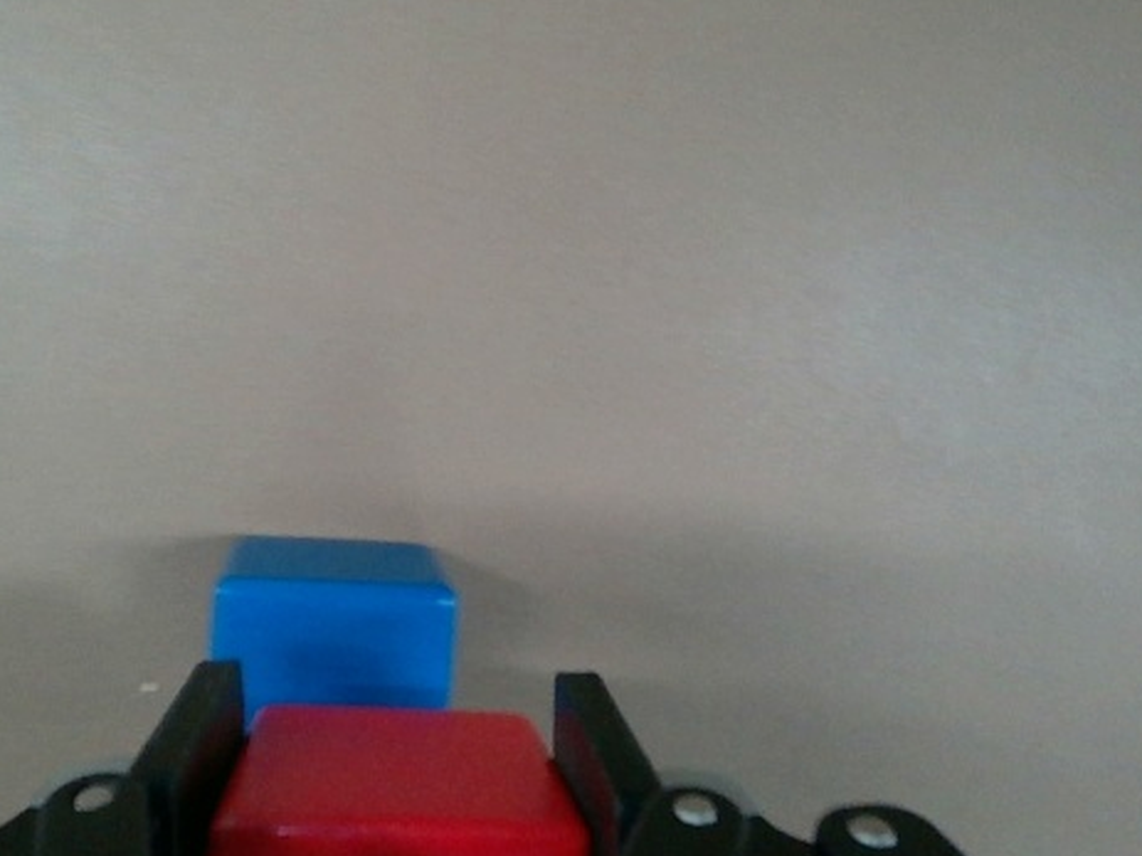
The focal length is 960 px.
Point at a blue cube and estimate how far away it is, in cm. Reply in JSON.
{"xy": [336, 627], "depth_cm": 19.8}
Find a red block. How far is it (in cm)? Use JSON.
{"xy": [395, 844], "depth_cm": 12.9}
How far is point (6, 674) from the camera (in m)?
0.231
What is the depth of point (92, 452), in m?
0.233
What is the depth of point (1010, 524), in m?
0.271
